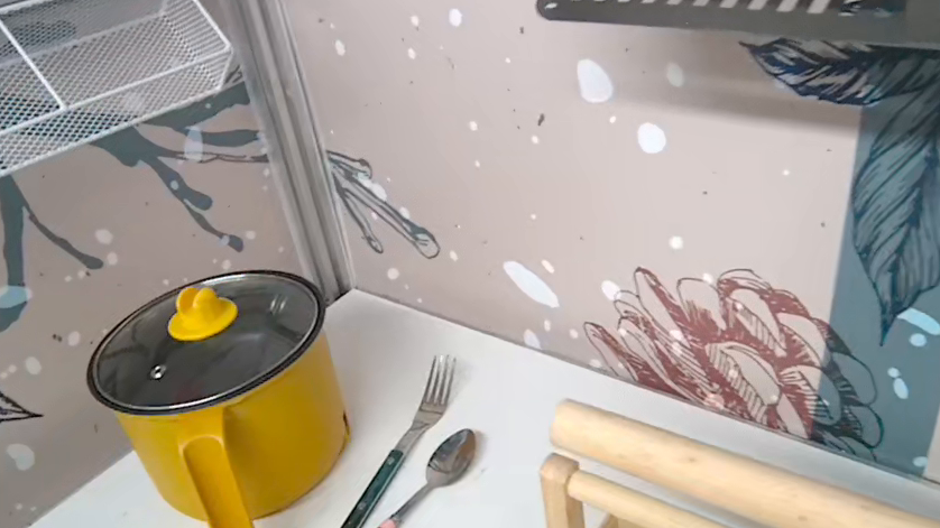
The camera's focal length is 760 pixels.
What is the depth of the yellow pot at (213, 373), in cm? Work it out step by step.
Physical span ≈ 15.2 cm
Edge pixels: (143, 464), (325, 338)
Apparent span = √((325 − 143)² + (464 − 338)²) = 221 px
Distance from the camera = focal length × physical span ÷ apparent span = 760 × 15.2 ÷ 221 = 52.3 cm
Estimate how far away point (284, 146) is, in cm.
78.5
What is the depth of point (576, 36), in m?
0.580
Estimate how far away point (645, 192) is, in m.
0.615
